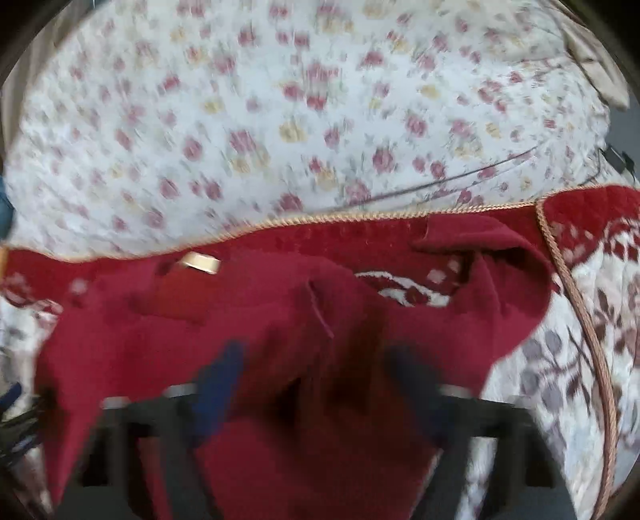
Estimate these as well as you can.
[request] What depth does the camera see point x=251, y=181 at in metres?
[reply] 0.259m
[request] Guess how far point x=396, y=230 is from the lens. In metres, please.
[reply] 0.266m
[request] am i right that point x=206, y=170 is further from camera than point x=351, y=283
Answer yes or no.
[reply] yes
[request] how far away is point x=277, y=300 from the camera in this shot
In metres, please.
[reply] 0.176m
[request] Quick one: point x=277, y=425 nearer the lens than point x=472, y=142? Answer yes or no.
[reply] yes
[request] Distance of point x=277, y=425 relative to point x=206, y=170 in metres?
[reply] 0.269m
